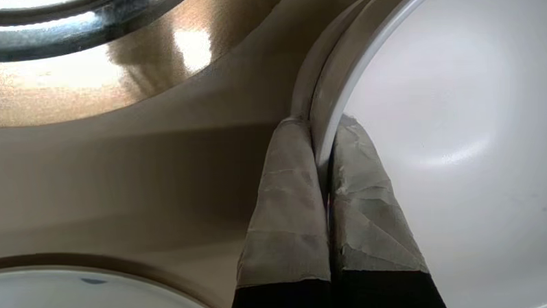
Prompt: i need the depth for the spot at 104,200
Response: 0.202 meters.

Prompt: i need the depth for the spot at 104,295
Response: 0.203 meters.

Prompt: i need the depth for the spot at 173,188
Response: 0.209 meters.

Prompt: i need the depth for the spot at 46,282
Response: 0.194 meters.

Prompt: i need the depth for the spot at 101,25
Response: 0.186 meters.

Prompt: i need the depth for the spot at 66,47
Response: 0.184 meters.

